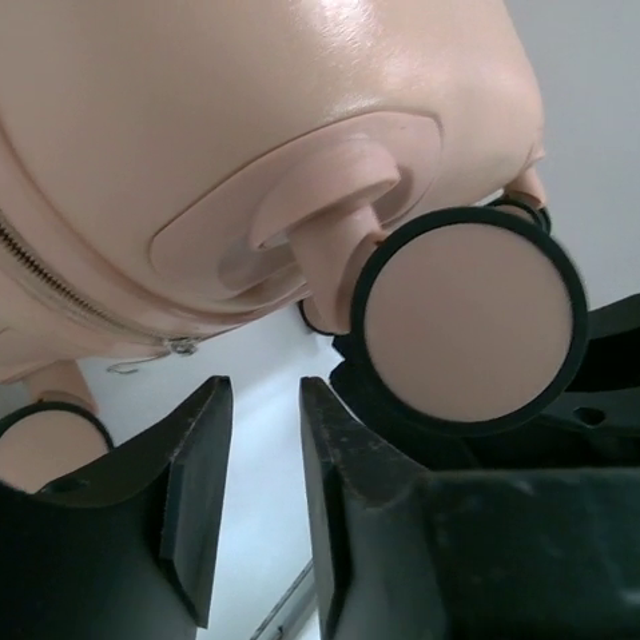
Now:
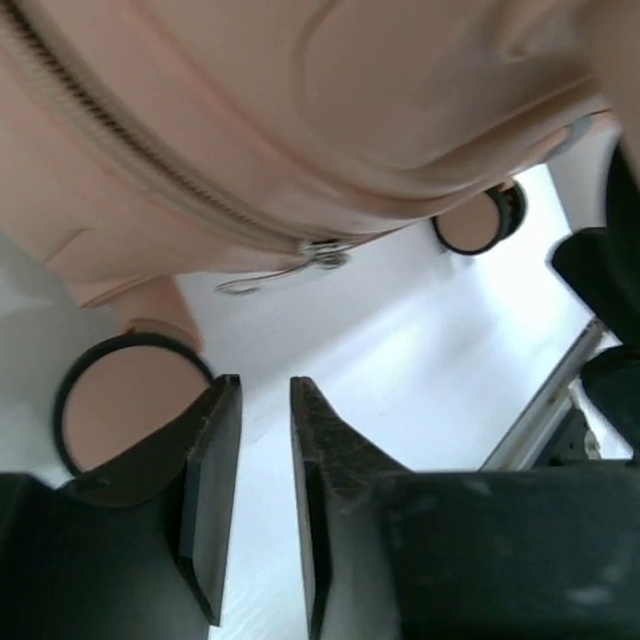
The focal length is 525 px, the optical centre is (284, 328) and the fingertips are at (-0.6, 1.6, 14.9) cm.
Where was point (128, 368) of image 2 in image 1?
[41, 428]
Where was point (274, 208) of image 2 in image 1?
[144, 321]
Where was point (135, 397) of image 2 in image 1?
[45, 450]
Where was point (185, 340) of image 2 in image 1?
[85, 406]
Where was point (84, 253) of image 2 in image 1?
[7, 343]
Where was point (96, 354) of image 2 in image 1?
[15, 418]
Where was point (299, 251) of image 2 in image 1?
[163, 345]
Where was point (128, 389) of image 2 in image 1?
[40, 444]
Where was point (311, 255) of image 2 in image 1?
[171, 347]
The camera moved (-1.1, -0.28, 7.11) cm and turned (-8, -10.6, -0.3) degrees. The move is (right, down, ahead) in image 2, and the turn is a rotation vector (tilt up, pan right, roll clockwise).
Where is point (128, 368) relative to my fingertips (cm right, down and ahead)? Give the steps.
In image 1: (41, 428)
Lens distortion: small, but the point shifts too little to triangulate reliably
Estimated depth ≈ 16.6 cm
Right of the camera = (x − centre x) × depth / focal length = (128 − 284) × 16.6 / 525 = -4.9 cm
Down from the camera = (y − centre y) × depth / focal length = (368 − 328) × 16.6 / 525 = 1.3 cm
From the fingertips = (right, down, depth) − fingertips = (-4.9, 1.3, 16.6) − (-0.6, 1.6, 14.9) = (-4.3, -0.3, 1.7) cm
Would the fingertips close on that exact spot? maybe
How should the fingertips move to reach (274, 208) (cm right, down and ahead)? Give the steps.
In image 1: (144, 321)
Lens distortion: small
Without the rotation = (144, 321) rotated by (8, 10.6, 0.3) degrees = (244, 248)
Disparity in y = 248 − 208 = 40 px
Pixels from centre = 248 − 328 = -80 px
Depth = (focal length × move down − pixels from centre × move ahead) / disparity = (525 × (-0.28) − (-80) × 7.11) / 40 = (-147 − (-568.8)) / 40 = 421.8 / 40 = 10.5 cm
Right of the camera = (x − centre x) × depth / focal length = (274 − 284) × 10.5 / 525 = -0.2 cm
Down from the camera = (y − centre y) × depth / focal length = (208 − 328) × 10.5 / 525 = -2.4 cm
From the fingertips = (right, down, depth) − fingertips = (-0.2, -2.4, 10.5) − (-0.6, 1.6, 14.9) = (0.4, -4.0, -4.4) cm
Would the fingertips close on that exact spot? no
